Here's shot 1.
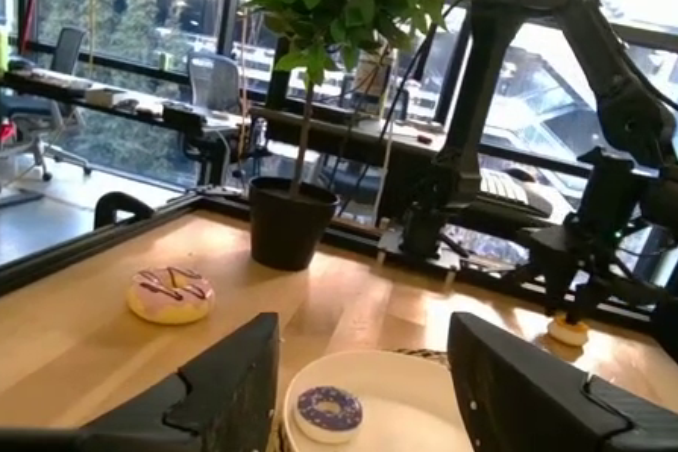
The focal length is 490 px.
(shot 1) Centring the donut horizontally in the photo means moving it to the right.
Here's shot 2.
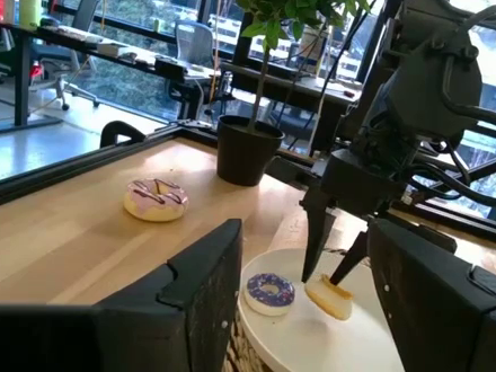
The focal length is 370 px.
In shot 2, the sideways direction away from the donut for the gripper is right.
